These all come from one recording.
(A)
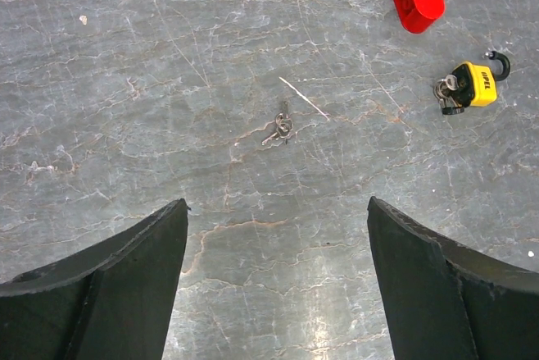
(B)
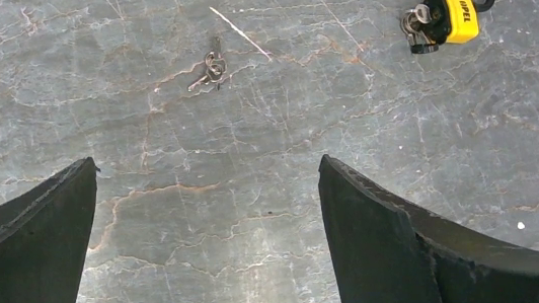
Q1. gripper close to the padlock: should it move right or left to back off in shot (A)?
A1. Left

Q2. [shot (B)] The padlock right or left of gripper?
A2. Right

